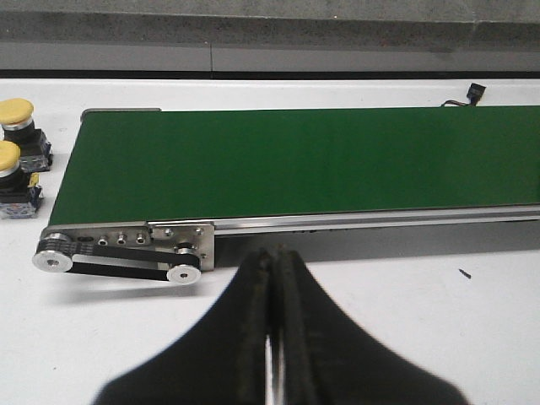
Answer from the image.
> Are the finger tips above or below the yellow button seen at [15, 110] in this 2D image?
below
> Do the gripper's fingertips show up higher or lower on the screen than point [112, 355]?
higher
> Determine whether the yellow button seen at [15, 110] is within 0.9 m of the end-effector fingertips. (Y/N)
Y
